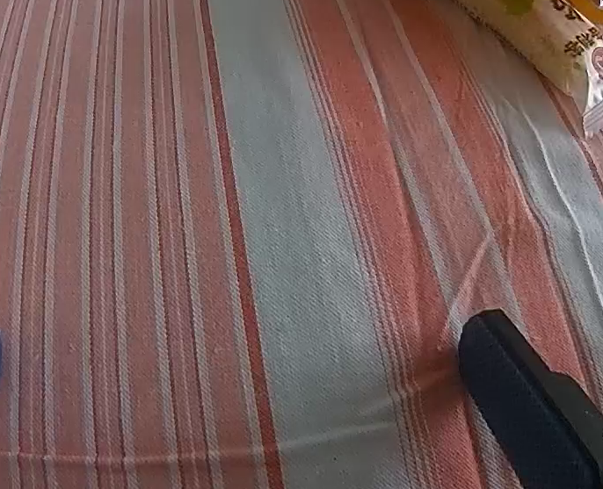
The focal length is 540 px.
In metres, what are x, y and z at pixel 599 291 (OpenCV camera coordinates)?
(0.081, 0.015, 0.132)

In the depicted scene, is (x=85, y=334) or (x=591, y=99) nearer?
(x=85, y=334)

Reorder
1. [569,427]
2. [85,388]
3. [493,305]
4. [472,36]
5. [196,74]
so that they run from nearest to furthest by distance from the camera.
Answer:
[569,427], [85,388], [493,305], [196,74], [472,36]

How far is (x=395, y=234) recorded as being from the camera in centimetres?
13.4

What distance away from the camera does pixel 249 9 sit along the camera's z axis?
0.166 m

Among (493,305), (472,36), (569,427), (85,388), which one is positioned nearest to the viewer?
(569,427)

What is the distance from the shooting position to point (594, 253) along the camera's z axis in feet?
0.452

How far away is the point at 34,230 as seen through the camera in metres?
0.121

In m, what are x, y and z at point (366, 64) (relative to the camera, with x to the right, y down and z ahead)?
(0.021, -0.054, 0.160)

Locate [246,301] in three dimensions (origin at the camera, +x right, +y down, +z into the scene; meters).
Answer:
(-0.012, 0.013, 0.121)

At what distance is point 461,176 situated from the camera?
14.4 cm

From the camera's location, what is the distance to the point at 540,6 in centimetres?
16.2

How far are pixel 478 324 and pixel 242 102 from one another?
3.40 inches

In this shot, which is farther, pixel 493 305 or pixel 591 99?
pixel 591 99

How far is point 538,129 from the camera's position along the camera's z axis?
0.156 meters

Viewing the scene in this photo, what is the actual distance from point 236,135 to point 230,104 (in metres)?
0.011

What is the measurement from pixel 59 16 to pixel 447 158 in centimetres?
13.2

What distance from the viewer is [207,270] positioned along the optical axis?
0.123 m

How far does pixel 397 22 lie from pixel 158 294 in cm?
12.0

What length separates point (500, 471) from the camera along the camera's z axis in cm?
10.9

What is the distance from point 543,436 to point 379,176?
3.18 inches

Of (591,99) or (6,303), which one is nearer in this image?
(6,303)
